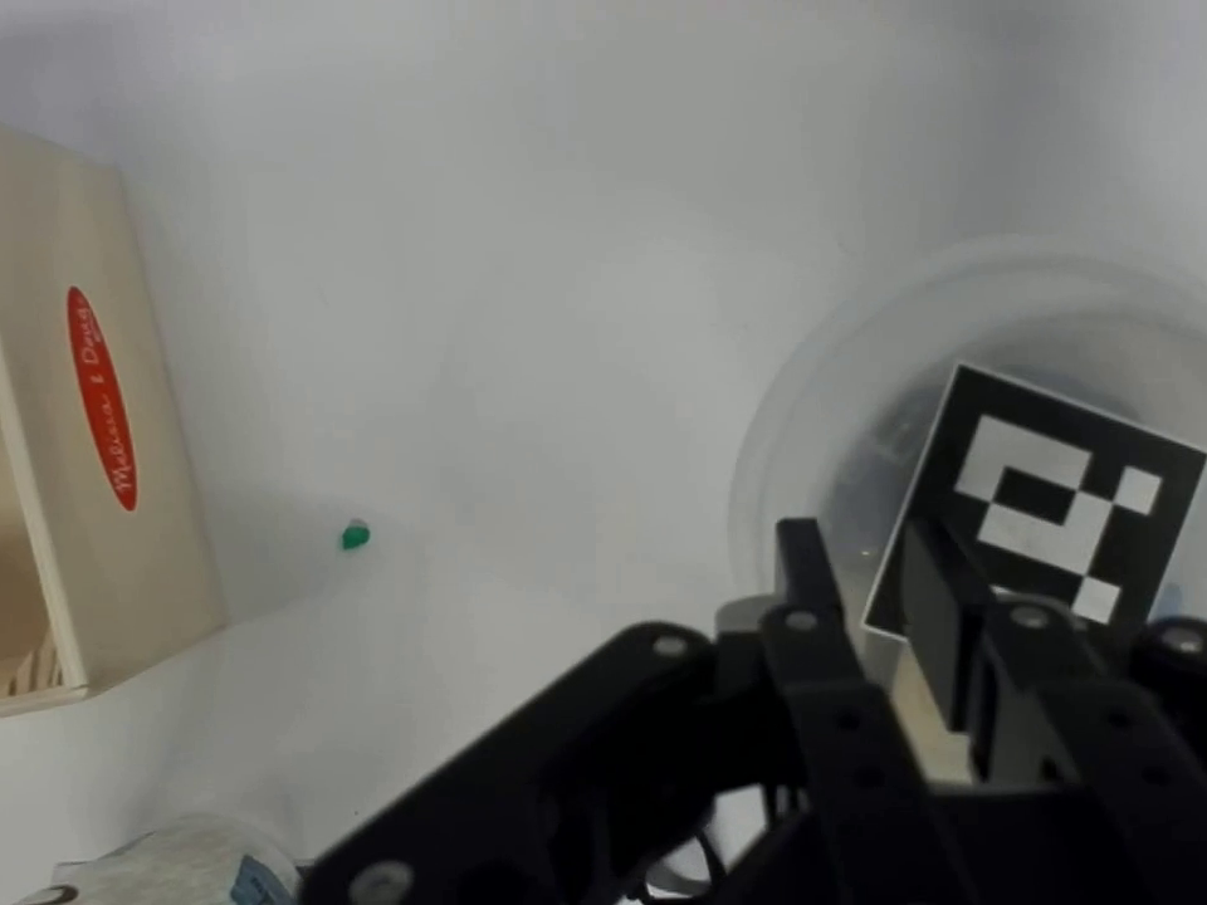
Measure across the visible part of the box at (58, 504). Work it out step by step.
Actual size ~ 13.7 cm
Edges: (58, 146), (58, 704)
Apparent size = 704 - 146 = 558 px
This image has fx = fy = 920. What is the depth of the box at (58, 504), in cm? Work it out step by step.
Depth = focal length * actual size / apparent size = 920 * 13.7 / 558 = 22.6 cm
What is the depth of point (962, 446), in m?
0.18
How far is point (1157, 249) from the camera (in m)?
0.26
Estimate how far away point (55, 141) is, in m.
0.26
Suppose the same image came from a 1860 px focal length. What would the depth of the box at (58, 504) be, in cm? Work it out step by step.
Depth = focal length * actual size / apparent size = 1860 * 13.7 / 558 = 45.7 cm
